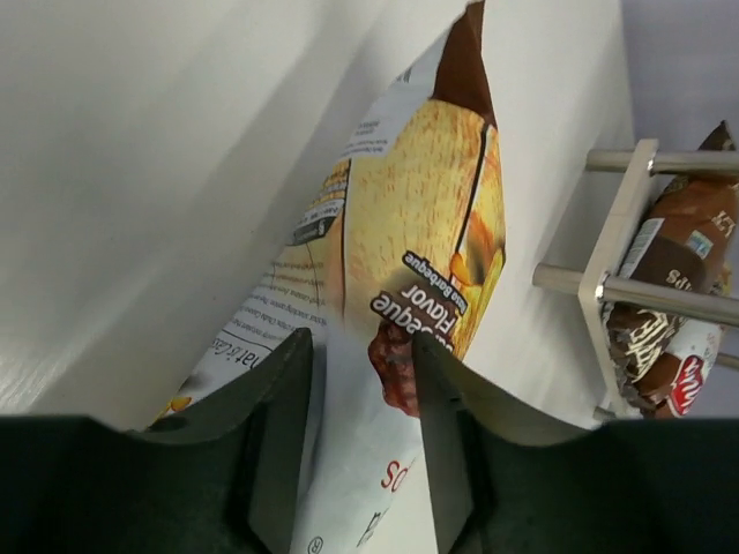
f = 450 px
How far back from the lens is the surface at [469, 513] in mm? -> 71 millimetres
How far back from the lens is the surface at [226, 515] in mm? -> 63 millimetres
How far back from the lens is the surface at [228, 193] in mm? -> 194 millimetres
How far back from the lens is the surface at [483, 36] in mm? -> 310 millimetres
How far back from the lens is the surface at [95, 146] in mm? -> 154 millimetres
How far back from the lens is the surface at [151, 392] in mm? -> 186 millimetres
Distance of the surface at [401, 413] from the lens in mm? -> 145 millimetres
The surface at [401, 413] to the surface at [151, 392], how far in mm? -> 109 millimetres
